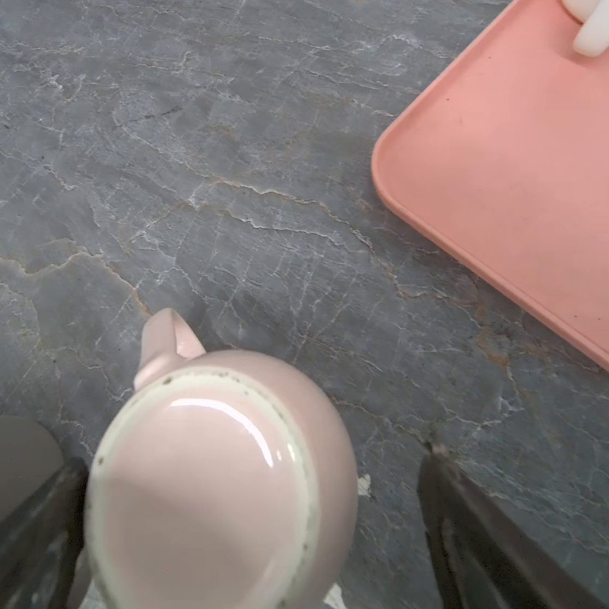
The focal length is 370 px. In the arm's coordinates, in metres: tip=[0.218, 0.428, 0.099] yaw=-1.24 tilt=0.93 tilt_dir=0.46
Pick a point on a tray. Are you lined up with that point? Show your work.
Tray: at (577, 173)
Going straight down, the gripper lands at: (250, 480)
Gap right in the image ≈ 0.163 m
Gap up in the image ≈ 0.131 m
Image right, in the arm's axes = (cos(yaw), sin(yaw)) = (cos(-1.24), sin(-1.24)) = (0.325, -0.946)
Image up, in the arm's axes = (-sin(yaw), cos(yaw)) = (0.946, 0.325)
Move = gap right × image right + gap up × image up = 0.163 × (0.325, -0.946) + 0.131 × (0.946, 0.325) = (0.177, -0.112) m
Goal = tip + move = (0.218, 0.428) + (0.177, -0.112) = (0.395, 0.316) m
Distance to move = √(0.177² + (-0.112)²) = 0.209 m
Lined up (within 0.02 m)? 0.209 ≥ 0.02, so no
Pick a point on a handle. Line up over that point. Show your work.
Handle: at (607, 22)
Going straight down, the gripper lands at: (250, 480)
Gap right in the image ≈ 0.177 m
Gap up in the image ≈ 0.190 m
Image right, in the arm's axes = (cos(yaw), sin(yaw)) = (cos(-1.24), sin(-1.24)) = (0.325, -0.946)
Image up, in the arm's axes = (-sin(yaw), cos(yaw)) = (0.946, 0.325)
Move = gap right × image right + gap up × image up = 0.177 × (0.325, -0.946) + 0.190 × (0.946, 0.325) = (0.237, -0.106) m
Goal = tip + move = (0.218, 0.428) + (0.237, -0.106) = (0.455, 0.322) m
Distance to move = √(0.237² + (-0.106)²) = 0.260 m
Lined up before moving (within 0.02 m)? 0.260 ≥ 0.02, so no
